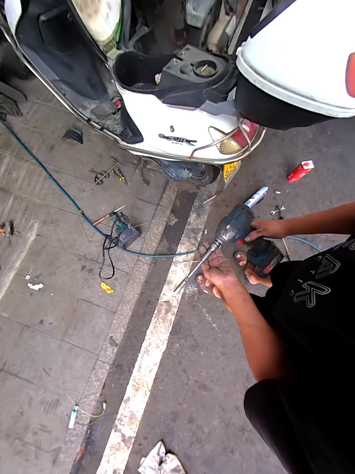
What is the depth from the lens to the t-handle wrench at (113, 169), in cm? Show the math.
Opposite edges: (94, 182), (127, 182)
Physical size across the view: about 28.1 cm
Size in pixels = 127 - 94 = 33 px
Focal length: about 160 px
Depth = focal length * physical size / size in pixels = 160 * 28.1 / 33 = 136.2 cm
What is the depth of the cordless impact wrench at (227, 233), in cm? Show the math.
Opposite edges: (252, 204), (174, 291)
Physical size across the view: about 39.7 cm
Size in pixels = sqrt((252 - 174)^2 + (291 - 204)^2) = 117 px
Depth = focal length * physical size / size in pixels = 160 * 39.7 / 117 = 54.3 cm
